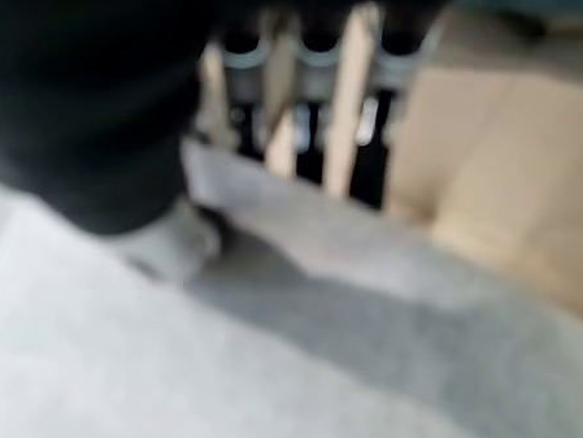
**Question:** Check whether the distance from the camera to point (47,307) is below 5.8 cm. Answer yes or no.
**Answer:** no

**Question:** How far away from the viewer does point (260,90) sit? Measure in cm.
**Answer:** 12.3

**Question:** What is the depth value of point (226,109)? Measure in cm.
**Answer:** 12.7

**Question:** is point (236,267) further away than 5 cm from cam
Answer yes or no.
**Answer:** yes

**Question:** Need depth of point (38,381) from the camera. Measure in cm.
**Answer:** 12.2

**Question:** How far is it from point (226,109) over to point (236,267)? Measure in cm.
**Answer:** 4.9

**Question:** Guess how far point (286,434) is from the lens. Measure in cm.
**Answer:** 11.1

